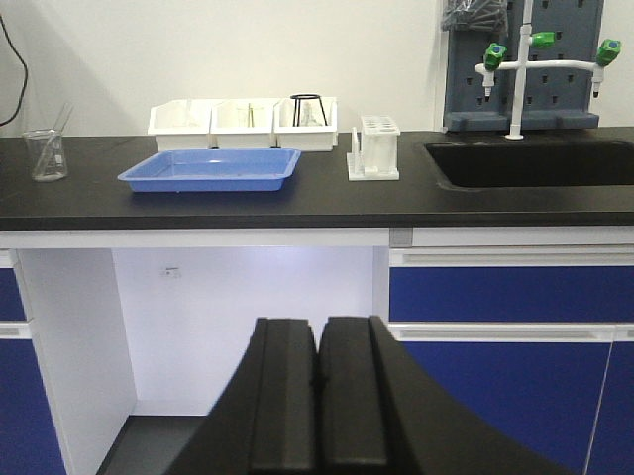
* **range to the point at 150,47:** 1.44 m
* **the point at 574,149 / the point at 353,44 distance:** 0.65 m
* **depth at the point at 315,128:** 1.20 m
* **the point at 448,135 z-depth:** 1.37 m
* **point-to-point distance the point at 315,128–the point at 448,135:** 0.41 m
